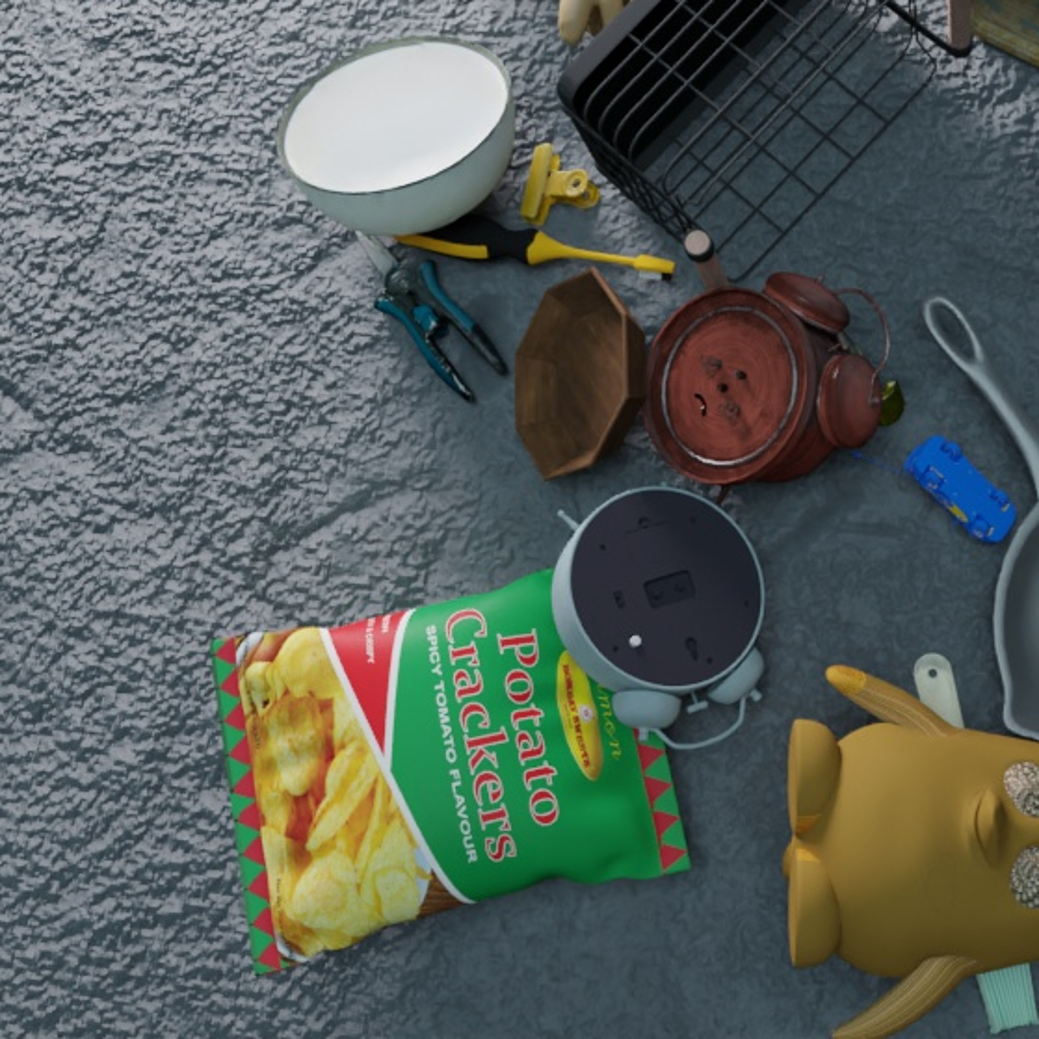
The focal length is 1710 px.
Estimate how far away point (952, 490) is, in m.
1.036
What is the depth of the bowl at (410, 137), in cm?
110.1
